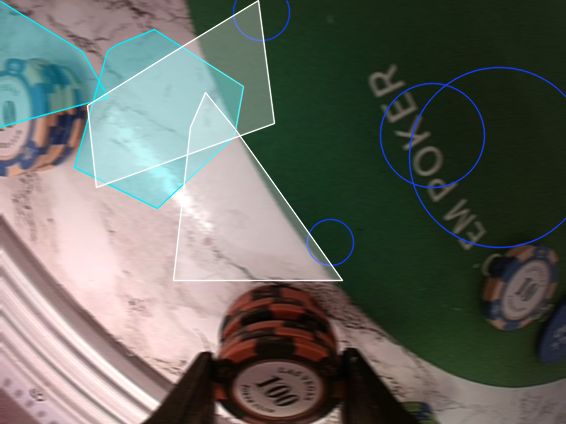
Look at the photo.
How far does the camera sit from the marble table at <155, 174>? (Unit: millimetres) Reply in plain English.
Maybe 97 mm.
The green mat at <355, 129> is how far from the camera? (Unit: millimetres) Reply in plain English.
Around 91 mm.
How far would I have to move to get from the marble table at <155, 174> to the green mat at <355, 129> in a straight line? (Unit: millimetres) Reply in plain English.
~65 mm
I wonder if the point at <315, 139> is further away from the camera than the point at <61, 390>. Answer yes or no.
No.
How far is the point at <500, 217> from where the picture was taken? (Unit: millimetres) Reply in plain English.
About 99 mm.
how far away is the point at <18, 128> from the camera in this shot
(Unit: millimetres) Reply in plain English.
It's 72 mm away.
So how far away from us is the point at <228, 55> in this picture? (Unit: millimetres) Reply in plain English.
Looks like 85 mm.
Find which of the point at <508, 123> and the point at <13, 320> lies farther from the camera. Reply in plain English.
The point at <13, 320> is farther.
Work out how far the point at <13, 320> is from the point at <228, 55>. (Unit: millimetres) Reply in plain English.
Somewhere around 171 mm.
